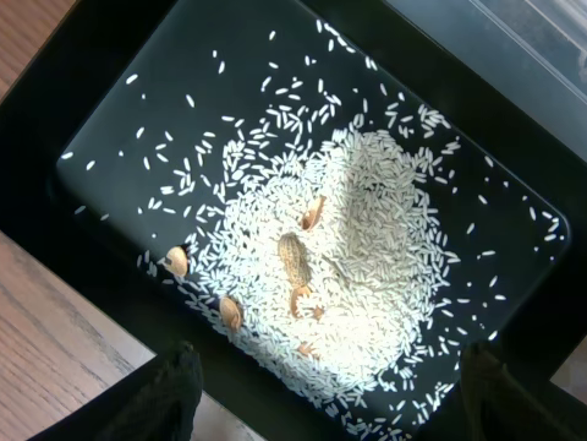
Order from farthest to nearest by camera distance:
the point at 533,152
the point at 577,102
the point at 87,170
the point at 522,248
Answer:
the point at 87,170 > the point at 522,248 > the point at 533,152 > the point at 577,102

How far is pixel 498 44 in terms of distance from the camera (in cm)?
14.3

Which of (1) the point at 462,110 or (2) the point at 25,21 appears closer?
(1) the point at 462,110

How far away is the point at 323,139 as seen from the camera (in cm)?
21.1

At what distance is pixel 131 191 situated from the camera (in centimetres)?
22.3

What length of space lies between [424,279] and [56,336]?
0.207 metres

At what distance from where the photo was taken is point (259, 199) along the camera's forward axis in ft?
0.704

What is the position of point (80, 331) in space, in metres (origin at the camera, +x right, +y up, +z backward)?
(-0.119, -0.062, -0.231)

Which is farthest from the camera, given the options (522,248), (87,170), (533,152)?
(87,170)

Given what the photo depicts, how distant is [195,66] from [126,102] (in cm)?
4.2

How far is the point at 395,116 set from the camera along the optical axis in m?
0.207

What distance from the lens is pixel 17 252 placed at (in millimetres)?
233

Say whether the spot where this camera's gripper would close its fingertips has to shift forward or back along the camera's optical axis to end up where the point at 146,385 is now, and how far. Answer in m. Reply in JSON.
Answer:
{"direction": "back", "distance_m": 0.021}

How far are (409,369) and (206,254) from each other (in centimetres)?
12.7

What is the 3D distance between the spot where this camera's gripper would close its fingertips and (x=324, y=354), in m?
0.124

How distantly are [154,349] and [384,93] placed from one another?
0.168 metres

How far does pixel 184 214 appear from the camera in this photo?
0.220 m

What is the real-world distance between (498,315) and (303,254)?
0.111 meters

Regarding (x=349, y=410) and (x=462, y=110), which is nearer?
(x=462, y=110)

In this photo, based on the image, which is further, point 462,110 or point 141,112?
point 141,112

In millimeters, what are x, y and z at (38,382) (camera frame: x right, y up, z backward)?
(-143, -92, -235)

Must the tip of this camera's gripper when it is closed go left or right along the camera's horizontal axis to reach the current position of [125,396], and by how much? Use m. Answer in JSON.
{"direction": "left", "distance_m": 0.036}

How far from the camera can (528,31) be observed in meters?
0.128

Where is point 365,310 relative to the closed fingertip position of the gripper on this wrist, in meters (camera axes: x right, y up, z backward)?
(0.031, -0.014, -0.112)

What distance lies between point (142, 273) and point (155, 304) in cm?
2.1

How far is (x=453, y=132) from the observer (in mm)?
205

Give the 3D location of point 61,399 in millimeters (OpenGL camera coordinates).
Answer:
(-130, -101, -234)
